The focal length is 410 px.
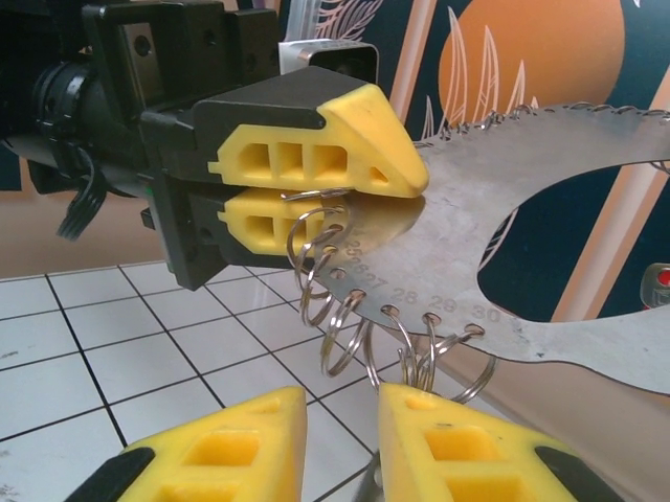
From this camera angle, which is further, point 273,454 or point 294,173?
point 294,173

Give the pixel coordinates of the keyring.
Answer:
[422, 371]

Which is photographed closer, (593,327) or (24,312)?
(593,327)

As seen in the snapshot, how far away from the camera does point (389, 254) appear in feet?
0.370

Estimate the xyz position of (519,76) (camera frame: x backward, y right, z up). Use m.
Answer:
(-0.515, 0.233, 0.225)

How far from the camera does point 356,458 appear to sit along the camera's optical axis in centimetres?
41.9

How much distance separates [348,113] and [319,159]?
0.051 ft

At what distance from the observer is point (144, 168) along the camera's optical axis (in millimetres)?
145

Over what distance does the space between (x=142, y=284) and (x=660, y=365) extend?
26.31 inches

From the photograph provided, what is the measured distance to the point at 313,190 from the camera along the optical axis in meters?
0.127

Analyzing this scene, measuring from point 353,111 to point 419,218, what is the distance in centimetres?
3.7

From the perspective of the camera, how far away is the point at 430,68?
607 mm

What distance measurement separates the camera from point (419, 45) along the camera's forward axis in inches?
24.20

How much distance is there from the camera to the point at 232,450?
72mm

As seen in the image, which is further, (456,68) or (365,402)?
(456,68)

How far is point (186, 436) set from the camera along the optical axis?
0.222ft

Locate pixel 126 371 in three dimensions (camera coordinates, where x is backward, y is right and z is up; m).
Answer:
(-0.464, -0.236, -0.132)

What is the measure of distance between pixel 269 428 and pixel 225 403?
420mm
